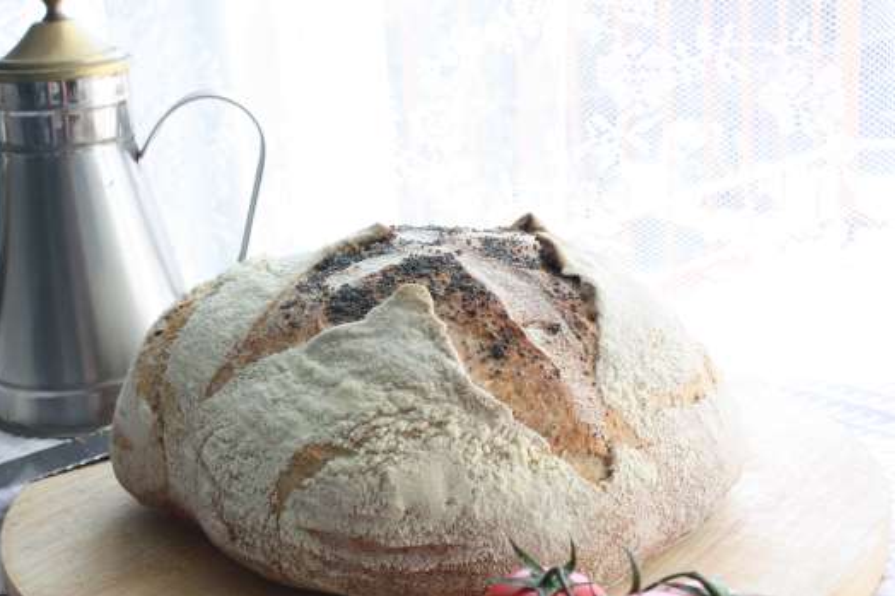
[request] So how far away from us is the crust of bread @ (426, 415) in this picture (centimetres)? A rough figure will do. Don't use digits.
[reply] Seventy-seven centimetres
